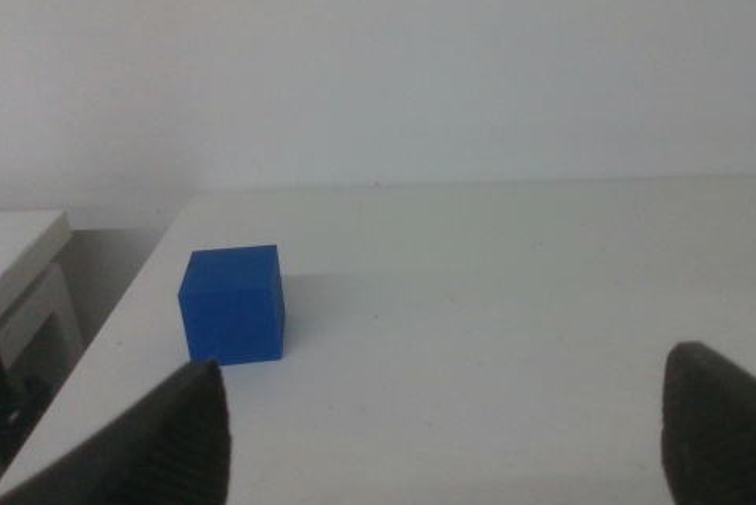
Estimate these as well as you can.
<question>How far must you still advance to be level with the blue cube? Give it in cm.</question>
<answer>25.5 centimetres.</answer>
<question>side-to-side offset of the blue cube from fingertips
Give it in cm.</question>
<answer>Left by 11.4 centimetres.</answer>
